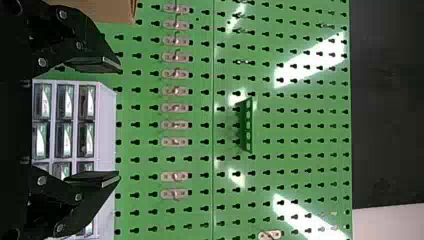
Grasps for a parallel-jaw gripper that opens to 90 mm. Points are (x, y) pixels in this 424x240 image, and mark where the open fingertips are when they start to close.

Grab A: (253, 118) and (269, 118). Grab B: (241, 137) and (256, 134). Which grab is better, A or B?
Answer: B

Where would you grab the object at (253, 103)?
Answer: [[241, 124], [257, 128]]

